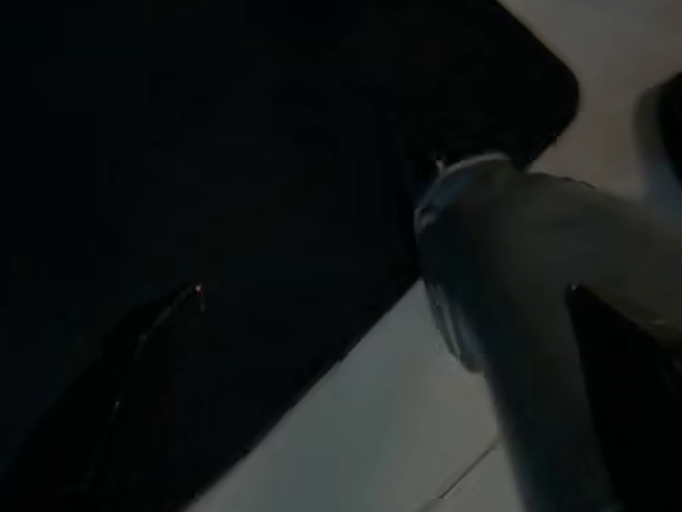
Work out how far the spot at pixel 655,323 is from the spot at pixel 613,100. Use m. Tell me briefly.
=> Just about 0.547 m.
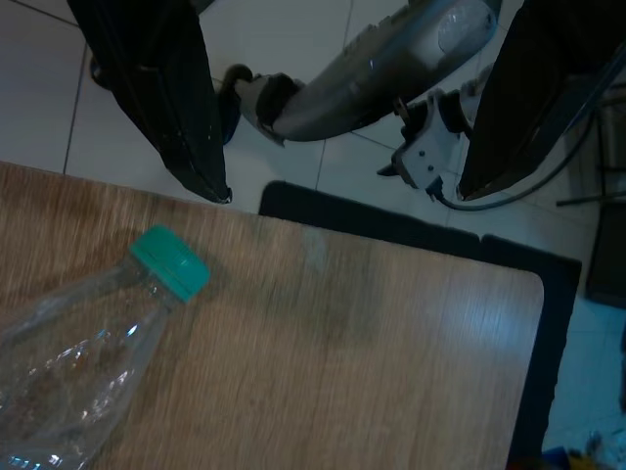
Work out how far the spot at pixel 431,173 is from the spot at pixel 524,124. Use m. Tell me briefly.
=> Just about 0.269 m.
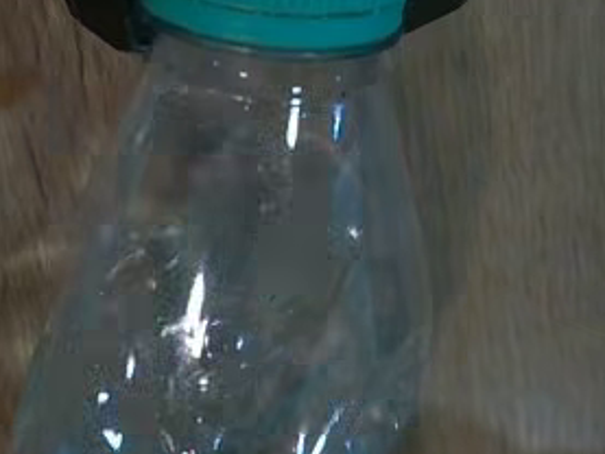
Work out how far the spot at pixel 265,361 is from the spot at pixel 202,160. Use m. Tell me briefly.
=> Just about 0.030 m.
